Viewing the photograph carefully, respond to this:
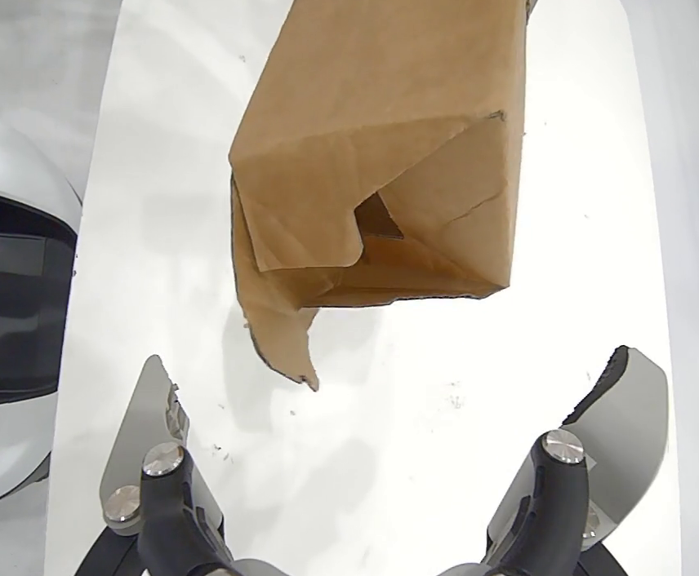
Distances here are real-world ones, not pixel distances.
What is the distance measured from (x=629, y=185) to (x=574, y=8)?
0.247 metres

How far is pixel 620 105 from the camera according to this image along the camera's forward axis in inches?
19.73

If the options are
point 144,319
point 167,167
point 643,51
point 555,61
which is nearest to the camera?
point 144,319

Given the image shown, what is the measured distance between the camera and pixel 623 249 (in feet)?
1.450

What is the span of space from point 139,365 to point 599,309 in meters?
0.436

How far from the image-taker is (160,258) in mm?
275

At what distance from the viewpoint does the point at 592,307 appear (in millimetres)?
404

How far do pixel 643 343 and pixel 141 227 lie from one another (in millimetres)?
509

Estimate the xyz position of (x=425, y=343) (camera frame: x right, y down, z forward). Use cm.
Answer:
(5.8, 5.1, 32.7)

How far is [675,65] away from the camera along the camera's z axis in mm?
1837

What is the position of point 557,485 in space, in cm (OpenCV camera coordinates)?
(3.9, 3.9, 6.8)

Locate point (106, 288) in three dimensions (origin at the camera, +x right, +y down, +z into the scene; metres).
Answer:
(-0.158, 0.003, 0.259)

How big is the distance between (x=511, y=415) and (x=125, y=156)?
367 millimetres

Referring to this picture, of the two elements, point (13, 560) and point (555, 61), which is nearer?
point (555, 61)

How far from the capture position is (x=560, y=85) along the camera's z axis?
467 millimetres

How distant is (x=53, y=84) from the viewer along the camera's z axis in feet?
2.851

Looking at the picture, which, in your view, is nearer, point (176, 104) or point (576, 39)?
point (176, 104)

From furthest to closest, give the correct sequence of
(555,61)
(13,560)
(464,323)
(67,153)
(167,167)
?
(67,153) → (13,560) → (555,61) → (464,323) → (167,167)

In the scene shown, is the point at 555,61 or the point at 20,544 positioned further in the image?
the point at 20,544

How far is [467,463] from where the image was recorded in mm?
312

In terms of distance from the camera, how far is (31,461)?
516 millimetres

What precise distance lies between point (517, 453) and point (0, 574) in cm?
89.6

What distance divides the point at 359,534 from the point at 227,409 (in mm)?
136
